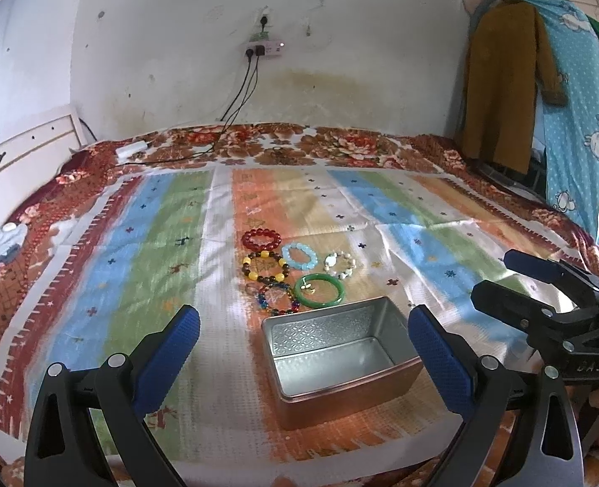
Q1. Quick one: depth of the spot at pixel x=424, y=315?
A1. About 0.097 m from the camera.

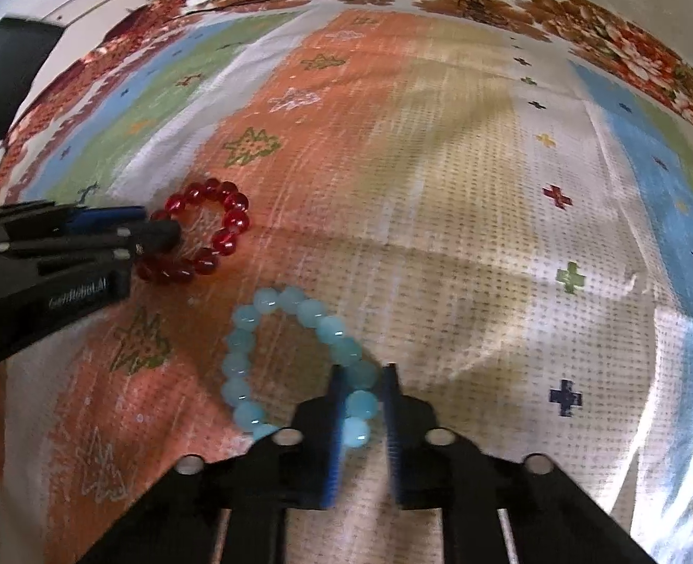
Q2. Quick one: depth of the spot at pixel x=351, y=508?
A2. About 0.093 m from the camera.

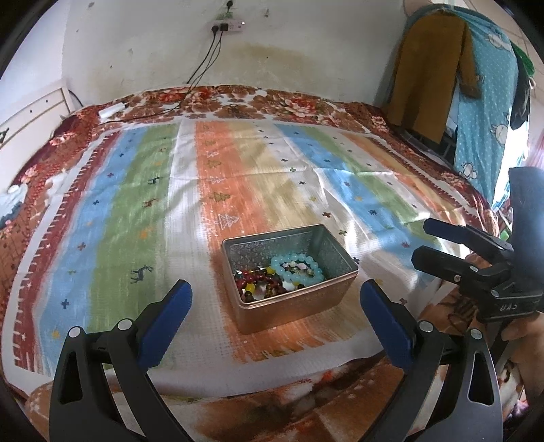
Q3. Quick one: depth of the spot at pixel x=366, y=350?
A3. About 0.172 m from the camera.

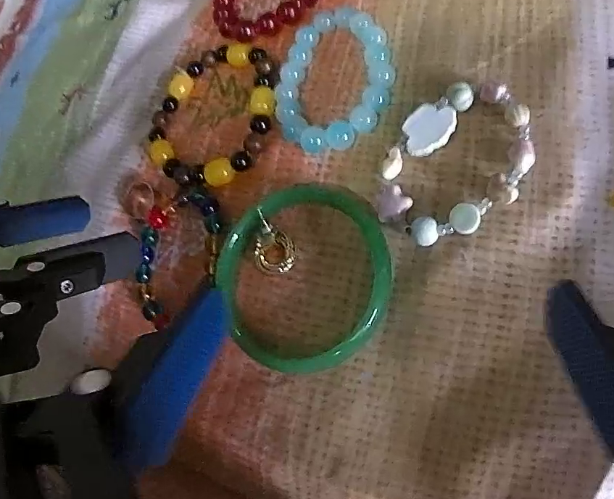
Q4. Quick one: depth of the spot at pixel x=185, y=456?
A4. About 0.181 m from the camera.

